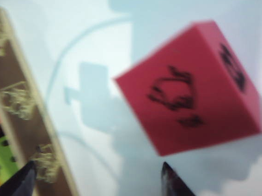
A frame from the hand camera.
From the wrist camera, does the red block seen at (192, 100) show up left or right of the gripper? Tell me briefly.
Right, I think.
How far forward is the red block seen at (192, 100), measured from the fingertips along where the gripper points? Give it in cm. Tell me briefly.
1.3 cm.
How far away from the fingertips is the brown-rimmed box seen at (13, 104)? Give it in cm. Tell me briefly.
Something like 15.3 cm.
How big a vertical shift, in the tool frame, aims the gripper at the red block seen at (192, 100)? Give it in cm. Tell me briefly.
Target offset 2.9 cm up.
